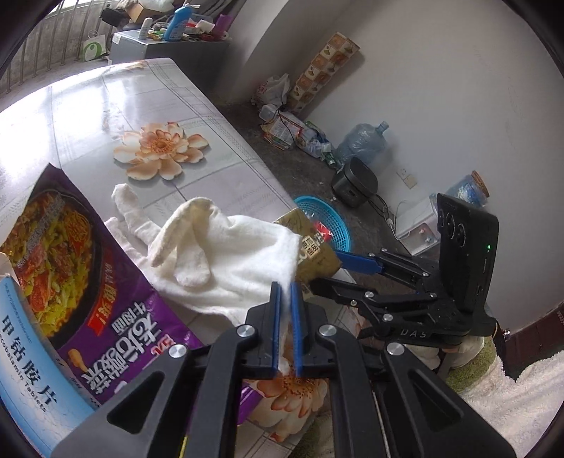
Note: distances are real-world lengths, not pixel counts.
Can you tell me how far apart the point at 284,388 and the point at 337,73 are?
1752 millimetres

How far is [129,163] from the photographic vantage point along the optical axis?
16.8 cm

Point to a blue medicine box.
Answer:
(25,356)

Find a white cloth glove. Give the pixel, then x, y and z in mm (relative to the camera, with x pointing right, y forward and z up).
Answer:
(226,257), at (-40, 149, -14)

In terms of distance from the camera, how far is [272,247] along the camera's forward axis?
14.2cm

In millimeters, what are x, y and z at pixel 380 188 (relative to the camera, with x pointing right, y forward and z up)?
(784, 1594, 390)

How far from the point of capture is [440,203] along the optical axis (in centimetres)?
16.8

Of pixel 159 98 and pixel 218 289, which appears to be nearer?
pixel 218 289

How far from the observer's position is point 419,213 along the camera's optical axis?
1373 millimetres

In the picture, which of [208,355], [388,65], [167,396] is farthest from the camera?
[388,65]

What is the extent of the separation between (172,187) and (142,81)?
238mm

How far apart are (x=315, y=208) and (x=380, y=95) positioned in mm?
1139

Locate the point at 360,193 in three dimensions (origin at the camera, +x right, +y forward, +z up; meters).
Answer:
(0.438, 1.153, 0.245)

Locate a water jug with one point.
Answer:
(363, 143)

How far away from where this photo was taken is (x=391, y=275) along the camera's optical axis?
0.689 feet

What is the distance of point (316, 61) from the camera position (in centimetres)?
107.6

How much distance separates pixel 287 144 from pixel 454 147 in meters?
1.22

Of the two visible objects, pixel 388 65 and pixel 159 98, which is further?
pixel 388 65

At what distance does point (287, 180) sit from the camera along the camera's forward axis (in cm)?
108.2

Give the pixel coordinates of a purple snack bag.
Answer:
(71,254)

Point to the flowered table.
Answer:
(106, 99)

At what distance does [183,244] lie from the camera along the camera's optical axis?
13.7 cm
